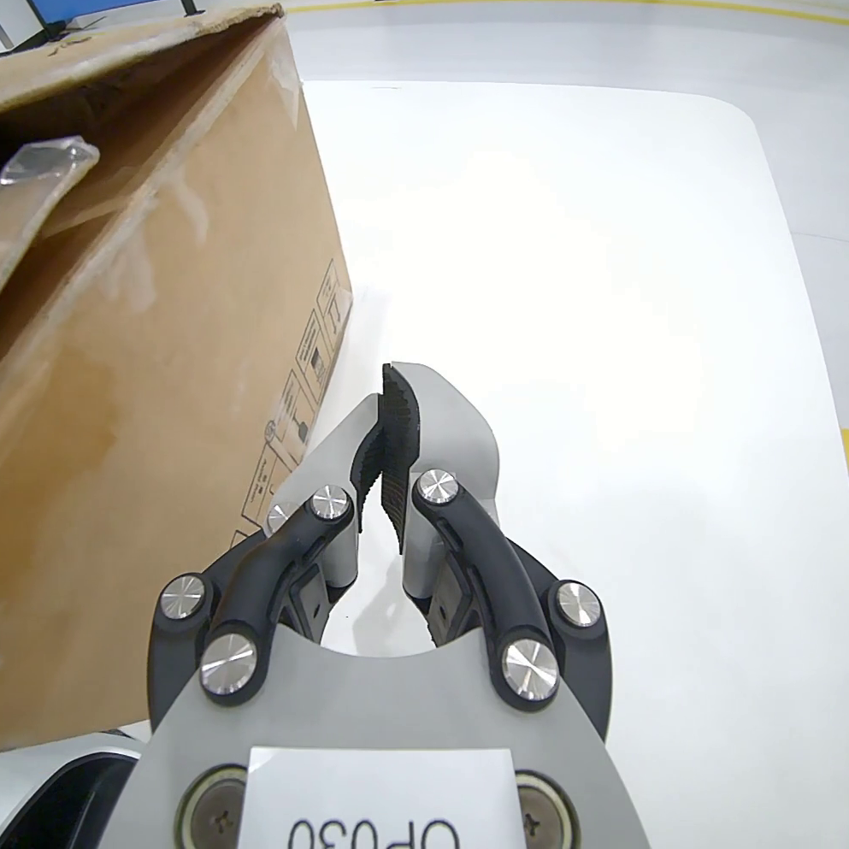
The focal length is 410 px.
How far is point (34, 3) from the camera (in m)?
2.760
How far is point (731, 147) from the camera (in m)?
0.319
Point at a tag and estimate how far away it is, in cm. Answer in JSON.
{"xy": [303, 797], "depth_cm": 4.6}
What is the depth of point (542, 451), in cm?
21.3
